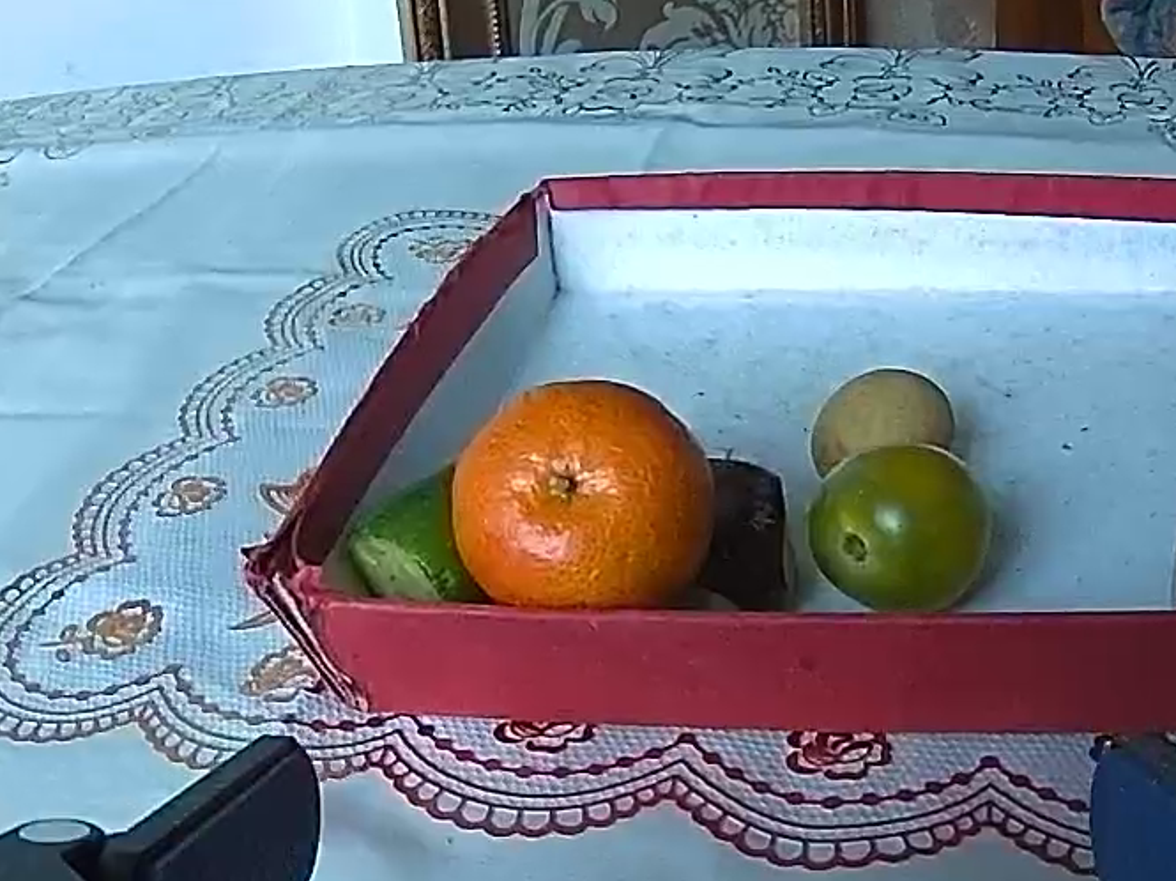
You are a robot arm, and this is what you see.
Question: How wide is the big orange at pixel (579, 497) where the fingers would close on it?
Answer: Around 4.2 cm.

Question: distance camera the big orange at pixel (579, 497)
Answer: Around 20.9 cm.

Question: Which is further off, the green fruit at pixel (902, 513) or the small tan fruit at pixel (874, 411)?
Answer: The small tan fruit.

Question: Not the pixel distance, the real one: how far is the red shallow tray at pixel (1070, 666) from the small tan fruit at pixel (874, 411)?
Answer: Around 8.5 cm.

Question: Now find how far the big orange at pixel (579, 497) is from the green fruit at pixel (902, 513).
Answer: Around 6.3 cm.

